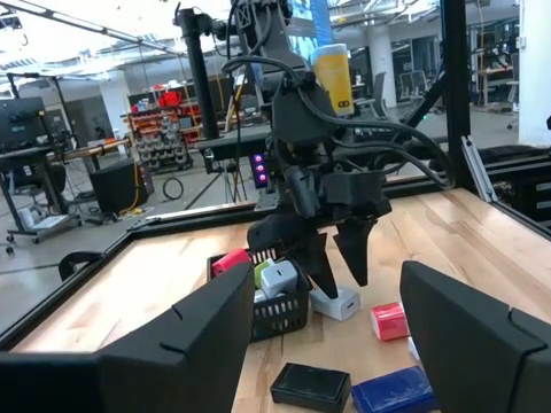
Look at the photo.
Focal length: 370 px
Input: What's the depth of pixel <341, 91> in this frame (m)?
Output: 1.139 m
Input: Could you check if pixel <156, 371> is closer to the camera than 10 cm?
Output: yes
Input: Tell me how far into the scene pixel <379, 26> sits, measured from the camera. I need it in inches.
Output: 154.2 in
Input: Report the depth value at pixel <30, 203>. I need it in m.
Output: 3.806 m
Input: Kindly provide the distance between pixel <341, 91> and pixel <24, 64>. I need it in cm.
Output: 457.5 cm
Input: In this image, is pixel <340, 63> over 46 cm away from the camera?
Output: yes
